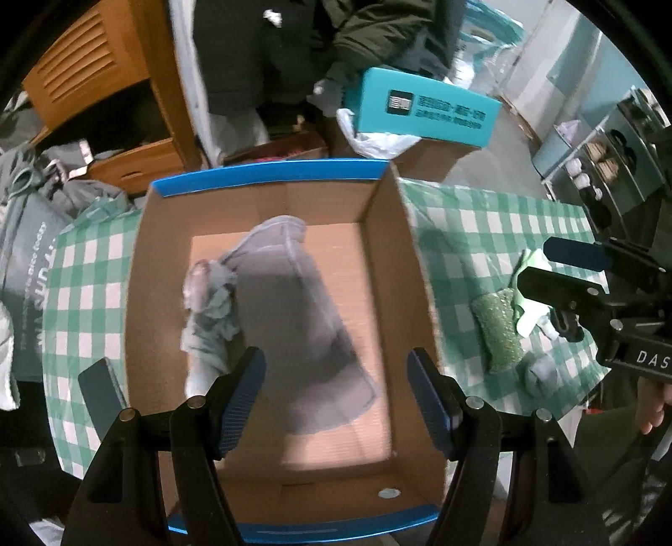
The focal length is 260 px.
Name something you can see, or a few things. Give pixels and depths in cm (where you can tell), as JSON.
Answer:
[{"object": "green glittery sponge", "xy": [497, 331], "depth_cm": 29.0}, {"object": "pale green cloth", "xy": [536, 313], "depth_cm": 27.5}, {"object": "dark flat slab", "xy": [103, 390]}, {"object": "open cardboard box", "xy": [269, 177], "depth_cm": 20.9}, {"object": "grey bag", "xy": [30, 251]}, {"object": "small grey rag", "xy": [542, 373], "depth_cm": 25.1}]

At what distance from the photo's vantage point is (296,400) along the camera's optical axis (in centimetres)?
21.8

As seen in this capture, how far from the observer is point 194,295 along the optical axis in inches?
9.06

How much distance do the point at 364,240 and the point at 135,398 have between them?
285mm

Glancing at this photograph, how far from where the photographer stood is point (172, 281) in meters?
0.23

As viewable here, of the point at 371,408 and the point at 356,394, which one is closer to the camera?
the point at 356,394

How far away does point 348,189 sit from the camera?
0.24 meters

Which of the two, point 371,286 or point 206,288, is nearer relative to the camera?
point 206,288

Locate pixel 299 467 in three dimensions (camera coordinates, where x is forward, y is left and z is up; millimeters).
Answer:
(221, 37, -197)

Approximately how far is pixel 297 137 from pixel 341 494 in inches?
30.44

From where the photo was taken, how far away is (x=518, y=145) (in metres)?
1.06

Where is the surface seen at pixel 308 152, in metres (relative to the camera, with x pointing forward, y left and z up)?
(0.602, 0.067, 0.336)

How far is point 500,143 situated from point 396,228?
136.4 cm

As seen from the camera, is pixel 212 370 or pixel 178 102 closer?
pixel 212 370

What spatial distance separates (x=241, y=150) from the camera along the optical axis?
634mm

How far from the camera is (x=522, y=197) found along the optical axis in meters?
0.36

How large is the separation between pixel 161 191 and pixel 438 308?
1.064 ft

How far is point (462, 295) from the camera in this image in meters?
0.30
